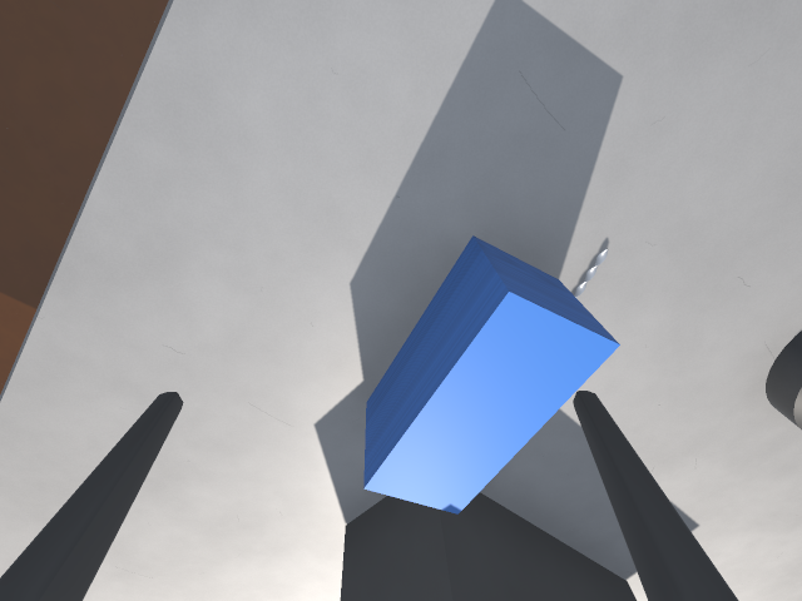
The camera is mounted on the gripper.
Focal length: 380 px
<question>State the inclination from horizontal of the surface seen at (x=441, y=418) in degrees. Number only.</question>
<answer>0</answer>
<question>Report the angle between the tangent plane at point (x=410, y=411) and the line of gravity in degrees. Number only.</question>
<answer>0</answer>
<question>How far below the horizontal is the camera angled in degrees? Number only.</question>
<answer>60</answer>
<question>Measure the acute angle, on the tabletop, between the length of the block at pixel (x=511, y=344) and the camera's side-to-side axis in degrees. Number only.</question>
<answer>62</answer>
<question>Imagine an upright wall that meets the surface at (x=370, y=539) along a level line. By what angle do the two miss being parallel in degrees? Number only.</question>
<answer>0</answer>
